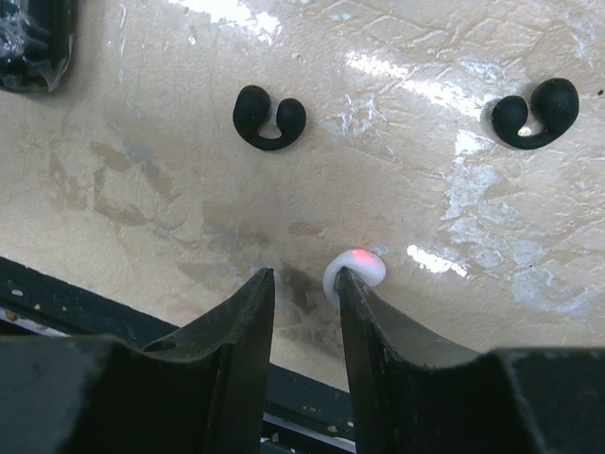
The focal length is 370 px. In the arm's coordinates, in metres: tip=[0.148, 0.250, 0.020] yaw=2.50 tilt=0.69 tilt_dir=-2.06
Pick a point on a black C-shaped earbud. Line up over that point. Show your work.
Black C-shaped earbud: pixel (555, 103)
Spot straight below the gripper: (310, 268)
Gap right in the image ≈ 0.085 m
Gap up in the image ≈ 0.066 m
Image right, in the arm's axes = (cos(yaw), sin(yaw)) = (cos(2.50), sin(2.50)) = (-0.801, 0.598)
Image up, in the arm's axes = (-sin(yaw), cos(yaw)) = (-0.598, -0.801)
Move = gap right × image right + gap up × image up = 0.085 × (-0.801, 0.598) + 0.066 × (-0.598, -0.801) = (-0.108, -0.002) m
Target = tip + move = (0.148, 0.250) + (-0.108, -0.002) = (0.040, 0.248) m
Length of the move = √((-0.108)² + (-0.002)²) = 0.108 m
Lined up before the move (within 0.02 m)? 0.108 ≥ 0.02, so no
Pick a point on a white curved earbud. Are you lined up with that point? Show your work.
White curved earbud: pixel (360, 260)
Spot straight below the gripper: (310, 268)
Gap right in the image ≈ 0.021 m
Gap up in the image ≈ 0.006 m
Image right, in the arm's axes = (cos(yaw), sin(yaw)) = (cos(2.50), sin(2.50)) = (-0.801, 0.598)
Image up, in the arm's axes = (-sin(yaw), cos(yaw)) = (-0.598, -0.801)
Move = gap right × image right + gap up × image up = 0.021 × (-0.801, 0.598) + 0.006 × (-0.598, -0.801) = (-0.020, 0.008) m
Target = tip + move = (0.148, 0.250) + (-0.020, 0.008) = (0.128, 0.258) m
Length of the move = √((-0.020)² + 0.008²) = 0.022 m
Lined up (within 0.02 m)? 0.022 ≥ 0.02, so no
